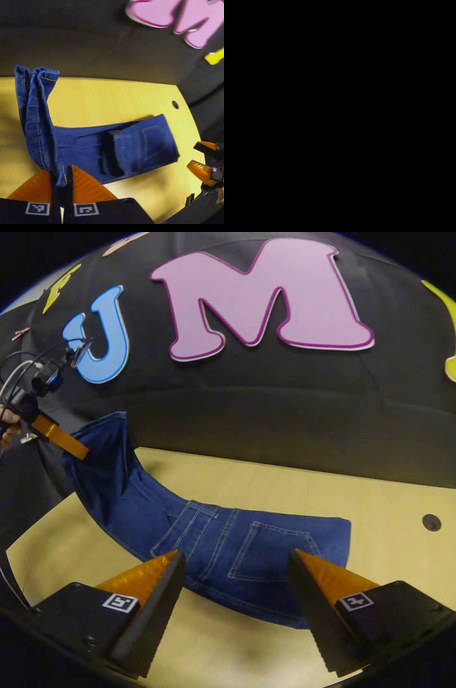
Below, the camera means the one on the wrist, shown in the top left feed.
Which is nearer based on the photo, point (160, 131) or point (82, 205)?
point (82, 205)

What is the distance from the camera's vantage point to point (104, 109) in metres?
0.468

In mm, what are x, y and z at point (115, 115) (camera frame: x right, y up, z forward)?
(12, -15, 477)

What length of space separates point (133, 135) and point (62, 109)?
241mm

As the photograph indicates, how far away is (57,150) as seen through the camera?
0.130m

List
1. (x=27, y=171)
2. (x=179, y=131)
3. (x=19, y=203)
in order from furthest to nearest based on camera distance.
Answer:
(x=179, y=131) → (x=27, y=171) → (x=19, y=203)

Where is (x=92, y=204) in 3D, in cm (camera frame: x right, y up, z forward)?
(-0.5, -6.5, 6.8)

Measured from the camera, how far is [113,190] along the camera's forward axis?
1.153ft

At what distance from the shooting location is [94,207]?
0.066 meters

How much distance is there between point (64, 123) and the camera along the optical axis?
380 millimetres

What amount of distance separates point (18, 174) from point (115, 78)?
499 millimetres

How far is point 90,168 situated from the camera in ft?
1.138

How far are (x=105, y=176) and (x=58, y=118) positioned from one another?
234 mm

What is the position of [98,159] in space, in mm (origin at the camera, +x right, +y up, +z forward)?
(-30, -150, 371)

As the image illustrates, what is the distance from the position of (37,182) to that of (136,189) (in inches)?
15.48

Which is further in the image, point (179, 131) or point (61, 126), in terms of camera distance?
point (179, 131)

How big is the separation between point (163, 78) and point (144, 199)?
58.0 centimetres

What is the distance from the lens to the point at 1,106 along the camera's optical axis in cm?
30.2

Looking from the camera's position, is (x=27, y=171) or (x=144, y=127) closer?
(x=27, y=171)

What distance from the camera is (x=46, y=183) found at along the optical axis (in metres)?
0.093

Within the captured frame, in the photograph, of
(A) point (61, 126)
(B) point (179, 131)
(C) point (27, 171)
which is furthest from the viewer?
(B) point (179, 131)

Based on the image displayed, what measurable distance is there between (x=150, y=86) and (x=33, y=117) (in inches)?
24.14

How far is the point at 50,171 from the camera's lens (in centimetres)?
11.6
